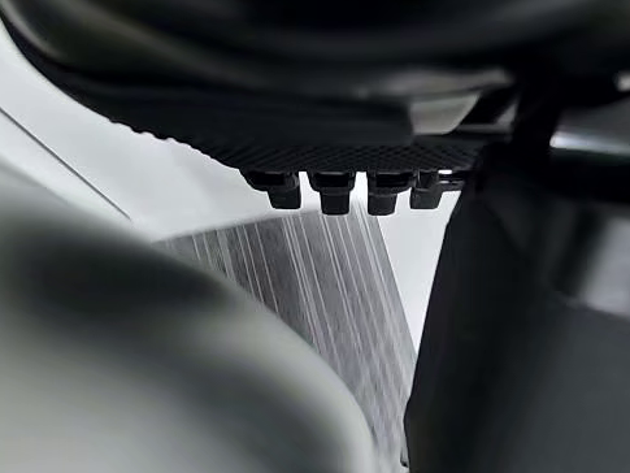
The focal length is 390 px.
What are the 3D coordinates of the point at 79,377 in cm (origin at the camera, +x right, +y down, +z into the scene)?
(-10.0, 6.1, 17.5)

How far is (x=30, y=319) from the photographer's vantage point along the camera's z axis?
0.613 feet

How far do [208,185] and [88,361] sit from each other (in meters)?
0.398

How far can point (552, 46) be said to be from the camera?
0.040 meters

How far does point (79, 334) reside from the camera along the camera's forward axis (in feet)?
0.631

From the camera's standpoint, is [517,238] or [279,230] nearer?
[517,238]

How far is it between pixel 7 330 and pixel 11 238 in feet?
0.259

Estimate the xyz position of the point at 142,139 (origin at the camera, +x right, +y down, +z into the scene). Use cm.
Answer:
(-17.2, -9.7, 42.6)

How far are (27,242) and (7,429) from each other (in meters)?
0.123

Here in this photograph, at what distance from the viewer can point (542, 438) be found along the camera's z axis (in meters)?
0.037

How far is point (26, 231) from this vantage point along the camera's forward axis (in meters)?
0.245

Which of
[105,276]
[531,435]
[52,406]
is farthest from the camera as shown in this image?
[105,276]

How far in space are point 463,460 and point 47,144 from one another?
0.457m

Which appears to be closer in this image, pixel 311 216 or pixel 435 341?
pixel 435 341

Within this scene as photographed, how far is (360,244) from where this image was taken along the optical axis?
0.719 m

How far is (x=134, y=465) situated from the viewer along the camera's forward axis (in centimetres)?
16.5

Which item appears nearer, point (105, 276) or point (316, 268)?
point (105, 276)

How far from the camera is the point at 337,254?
0.713 m

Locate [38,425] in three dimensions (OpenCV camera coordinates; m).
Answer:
(-0.102, 0.070, 0.150)

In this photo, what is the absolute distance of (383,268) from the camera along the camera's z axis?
0.709m

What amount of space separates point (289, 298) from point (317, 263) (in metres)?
0.081

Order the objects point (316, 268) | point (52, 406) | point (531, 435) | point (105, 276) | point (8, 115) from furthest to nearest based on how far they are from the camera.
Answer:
point (316, 268) → point (8, 115) → point (105, 276) → point (52, 406) → point (531, 435)

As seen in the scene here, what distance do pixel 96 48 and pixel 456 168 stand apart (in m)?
0.049
